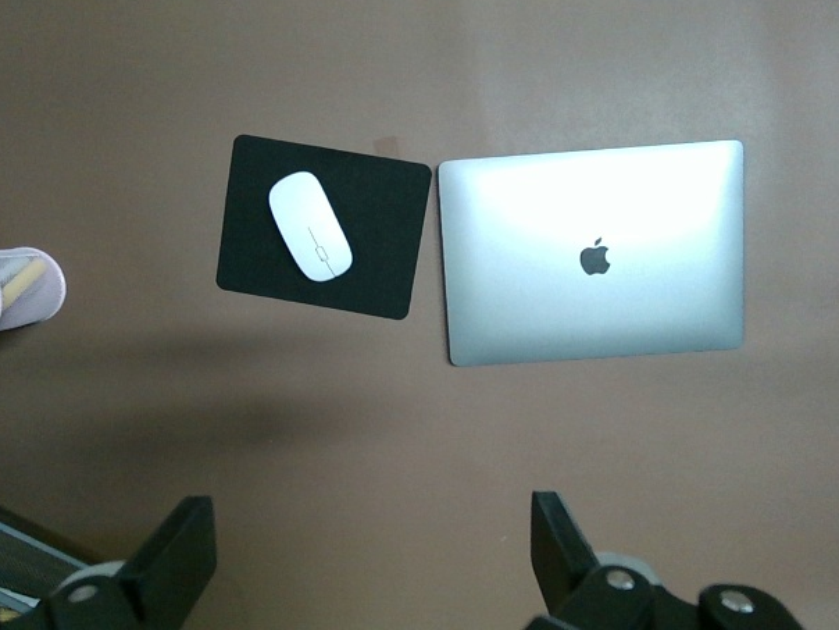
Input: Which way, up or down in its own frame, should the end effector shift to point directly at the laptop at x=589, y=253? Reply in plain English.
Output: Shift up.
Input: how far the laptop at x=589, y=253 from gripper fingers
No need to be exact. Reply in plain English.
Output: I estimate 17 inches.
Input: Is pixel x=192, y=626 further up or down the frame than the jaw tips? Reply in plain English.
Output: Pixel x=192, y=626 is further down in the frame.
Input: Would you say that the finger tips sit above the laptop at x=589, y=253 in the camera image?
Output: No.
